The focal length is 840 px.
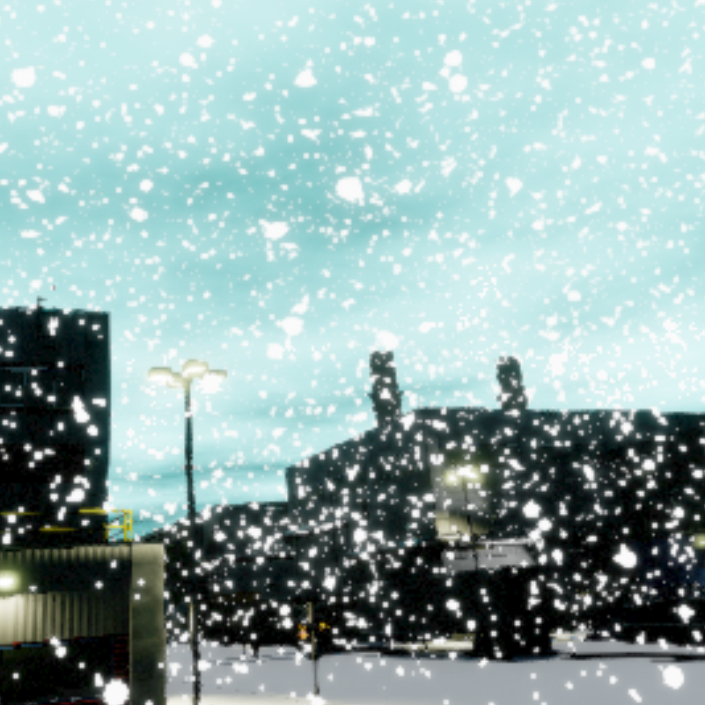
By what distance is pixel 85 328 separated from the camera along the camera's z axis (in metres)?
34.7

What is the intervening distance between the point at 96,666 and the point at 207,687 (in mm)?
12869

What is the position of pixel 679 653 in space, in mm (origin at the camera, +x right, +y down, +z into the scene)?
(12387, 11328, 35234)

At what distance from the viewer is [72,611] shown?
80.0 feet

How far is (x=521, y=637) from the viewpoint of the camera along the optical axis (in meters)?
41.6

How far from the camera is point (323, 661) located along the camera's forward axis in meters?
51.8

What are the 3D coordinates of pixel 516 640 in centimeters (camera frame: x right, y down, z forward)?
(730, 1299, 4149)

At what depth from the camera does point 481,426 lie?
205 ft

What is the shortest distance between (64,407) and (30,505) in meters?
4.02

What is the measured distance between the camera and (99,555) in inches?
988

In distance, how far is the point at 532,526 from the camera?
6198 centimetres

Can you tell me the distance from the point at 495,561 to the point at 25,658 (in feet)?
134

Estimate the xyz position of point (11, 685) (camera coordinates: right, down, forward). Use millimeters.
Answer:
(-9285, 8852, 23294)

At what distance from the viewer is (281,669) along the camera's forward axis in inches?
1886

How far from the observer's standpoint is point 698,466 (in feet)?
174
